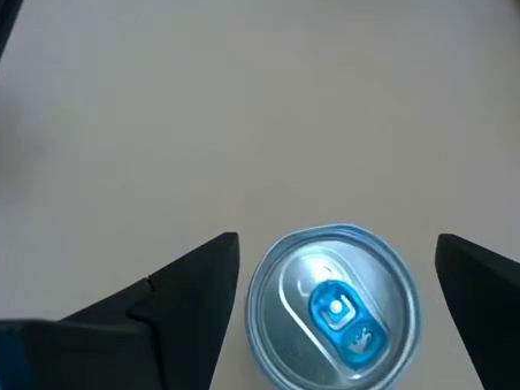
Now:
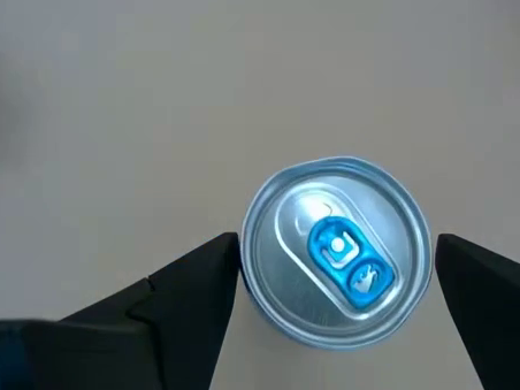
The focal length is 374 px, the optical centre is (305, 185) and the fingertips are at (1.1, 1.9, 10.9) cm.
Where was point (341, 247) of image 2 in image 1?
[339, 309]
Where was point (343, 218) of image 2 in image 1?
[342, 281]
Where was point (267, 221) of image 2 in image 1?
[272, 281]
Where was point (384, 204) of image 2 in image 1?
[384, 268]
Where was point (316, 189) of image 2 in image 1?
[319, 252]
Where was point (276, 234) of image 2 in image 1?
[280, 294]
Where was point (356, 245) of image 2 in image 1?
[352, 308]
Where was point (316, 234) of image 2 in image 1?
[317, 295]
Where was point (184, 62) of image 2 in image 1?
[192, 109]
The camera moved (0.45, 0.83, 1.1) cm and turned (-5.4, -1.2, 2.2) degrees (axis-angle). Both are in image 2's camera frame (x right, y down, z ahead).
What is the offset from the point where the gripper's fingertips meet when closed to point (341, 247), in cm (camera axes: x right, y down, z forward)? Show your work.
In image 1: (339, 309)
Lens distortion: small
Corrected for the turn = (339, 309) rotated by (5.4, 1.2, -2.2) degrees = (350, 270)
Shift in y = 270 − 247 = 23 px
Pixels from centre = 270 − 185 = 85 px
Depth = (focal length × move down − pixels from centre × move ahead) / shift = (374 × 0.83 − 85 × 1.1) / 23 = (310.42 − 93.5) / 23 = 216.92 / 23 = 9.4 cm
Right of the camera = (x − centre x) × depth / focal length = (341 − 305) × 9.4 / 374 = 0.9 cm
Down from the camera = (y − centre y) × depth / focal length = (247 − 185) × 9.4 / 374 = 1.6 cm
Offset = (right, down, depth) − fingertips = (0.9, 1.6, 9.4) − (1.1, 1.9, 10.9) = (-0.2, -0.3, -1.5) cm
Would closing now pinch that exact spot? yes
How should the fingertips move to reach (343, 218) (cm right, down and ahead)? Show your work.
In image 1: (342, 281)
Lens distortion: small
Corrected for the turn = (342, 281) rotated by (5.4, 1.2, -2.2) degrees = (352, 243)
Shift in y = 243 − 218 = 25 px
Pixels from centre = 243 − 185 = 58 px
Depth = (focal length × move down − pixels from centre × move ahead) / shift = (374 × 0.83 − 58 × 1.1) / 25 = (310.42 − 63.8) / 25 = 246.62 / 25 = 9.9 cm
Right of the camera = (x − centre x) × depth / focal length = (343 − 305) × 9.9 / 374 = 1.0 cm
Down from the camera = (y − centre y) × depth / focal length = (218 − 185) × 9.9 / 374 = 0.9 cm
Offset = (right, down, depth) − fingertips = (1.0, 0.9, 9.9) − (1.1, 1.9, 10.9) = (-0.1, -1.0, -1.0) cm
Would closing now pinch that exact spot? maybe
